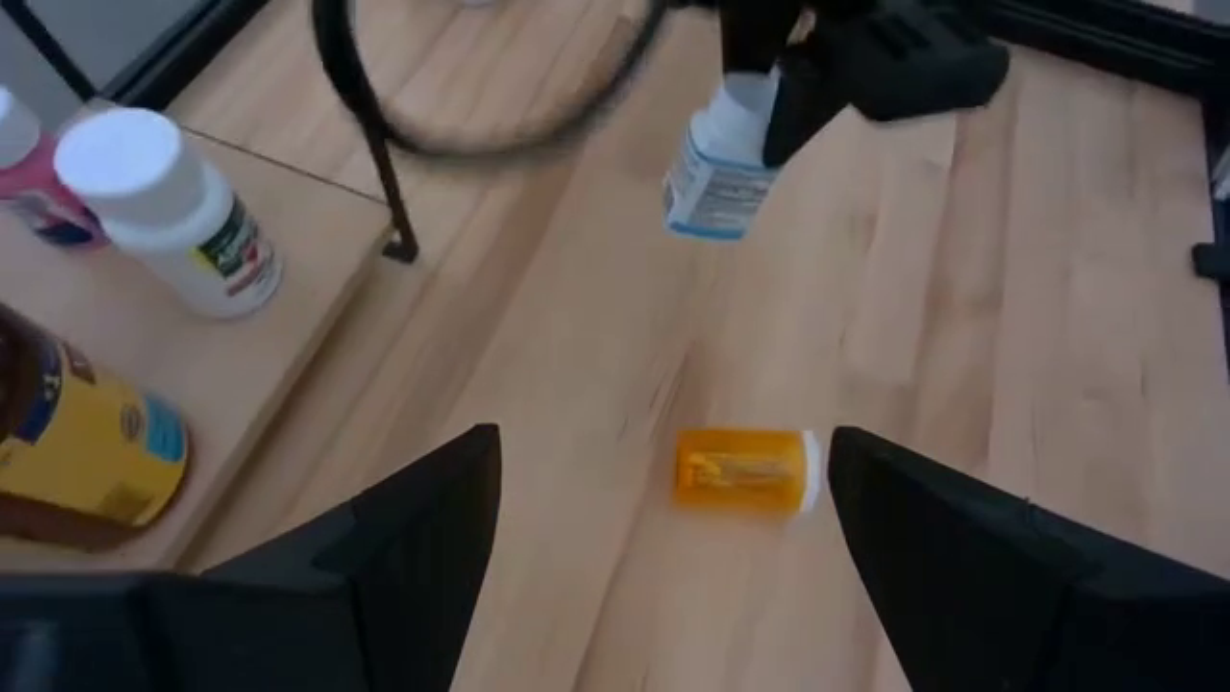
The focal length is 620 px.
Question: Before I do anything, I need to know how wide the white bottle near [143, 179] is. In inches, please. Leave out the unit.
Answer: 1.9

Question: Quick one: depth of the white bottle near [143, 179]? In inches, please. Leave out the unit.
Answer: 9.1

